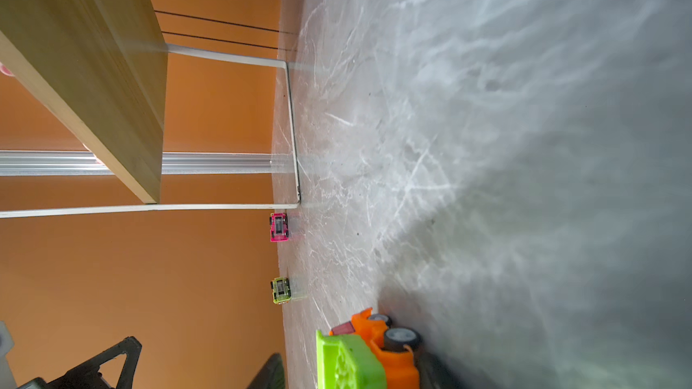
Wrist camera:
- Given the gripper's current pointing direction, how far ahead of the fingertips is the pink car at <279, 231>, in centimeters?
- 35 cm.
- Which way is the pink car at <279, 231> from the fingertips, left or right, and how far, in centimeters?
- 12 cm left to line up with the pink car at <279, 231>.
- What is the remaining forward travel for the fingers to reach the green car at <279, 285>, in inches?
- 13 in from the fingertips.
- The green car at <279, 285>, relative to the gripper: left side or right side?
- From what I can see, left.
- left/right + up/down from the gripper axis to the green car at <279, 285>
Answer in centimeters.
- Aligning the claw with the green car at <279, 285> in the gripper's frame takes 12 cm left and 25 cm down.
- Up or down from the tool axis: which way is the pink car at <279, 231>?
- To aim directly at the pink car at <279, 231>, the end effector must shift, in its own frame, down.
